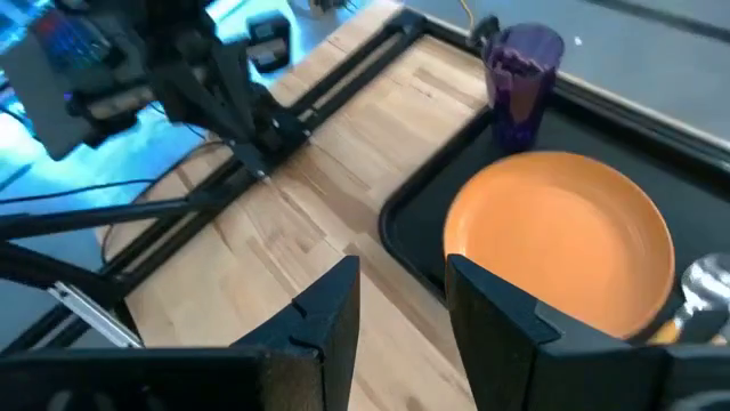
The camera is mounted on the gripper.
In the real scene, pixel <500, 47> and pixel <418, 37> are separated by 11.9 inches, point to point.
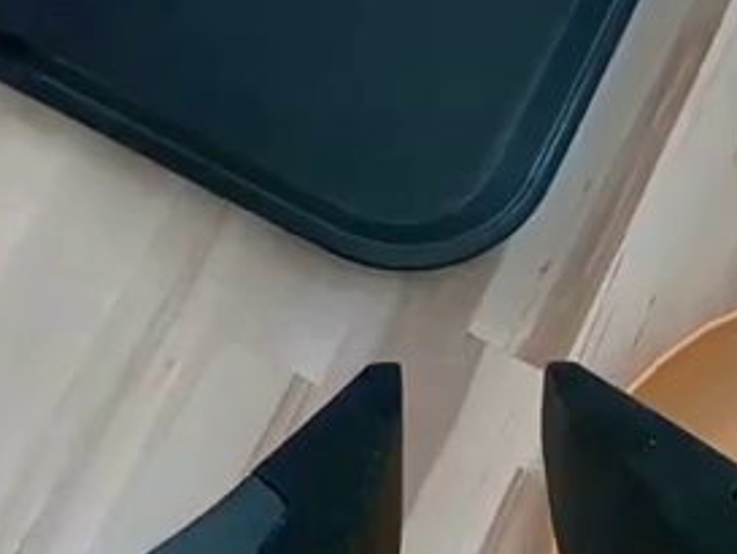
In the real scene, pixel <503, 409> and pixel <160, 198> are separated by 6.5 inches, point to point.
